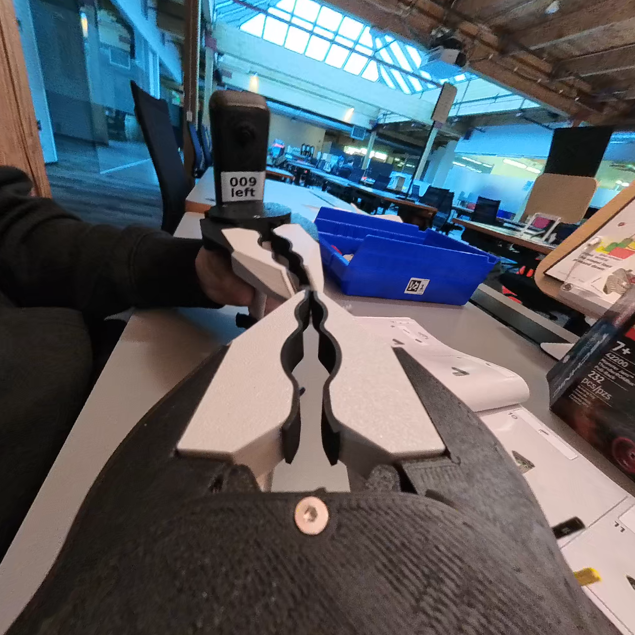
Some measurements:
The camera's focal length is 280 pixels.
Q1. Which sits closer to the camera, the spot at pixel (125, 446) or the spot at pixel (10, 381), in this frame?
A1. The spot at pixel (125, 446), I think.

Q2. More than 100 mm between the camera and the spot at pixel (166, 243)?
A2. yes

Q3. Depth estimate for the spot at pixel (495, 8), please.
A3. 4056 mm, roughly.

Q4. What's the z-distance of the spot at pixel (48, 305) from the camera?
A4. The spot at pixel (48, 305) sits about 282 mm away.

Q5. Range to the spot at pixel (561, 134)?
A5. Close to 1581 mm.

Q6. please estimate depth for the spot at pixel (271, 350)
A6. About 93 mm from the camera.

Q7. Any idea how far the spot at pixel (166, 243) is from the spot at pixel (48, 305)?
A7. About 134 mm apart.

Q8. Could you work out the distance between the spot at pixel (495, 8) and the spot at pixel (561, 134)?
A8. My estimate is 4345 mm.

